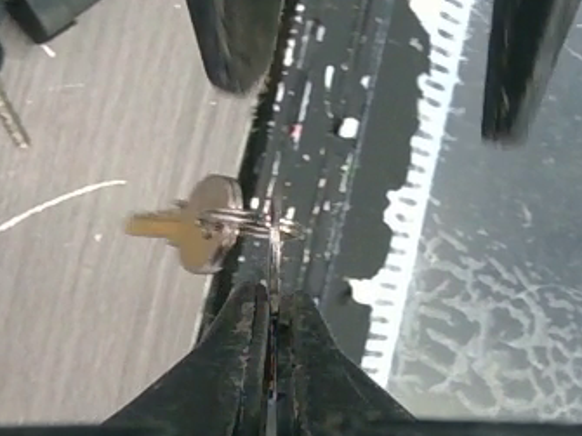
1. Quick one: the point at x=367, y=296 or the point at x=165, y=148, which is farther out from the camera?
the point at x=367, y=296
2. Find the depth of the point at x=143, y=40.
~37.7 centimetres
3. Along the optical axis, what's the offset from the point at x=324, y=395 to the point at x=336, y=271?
~36.8 centimetres
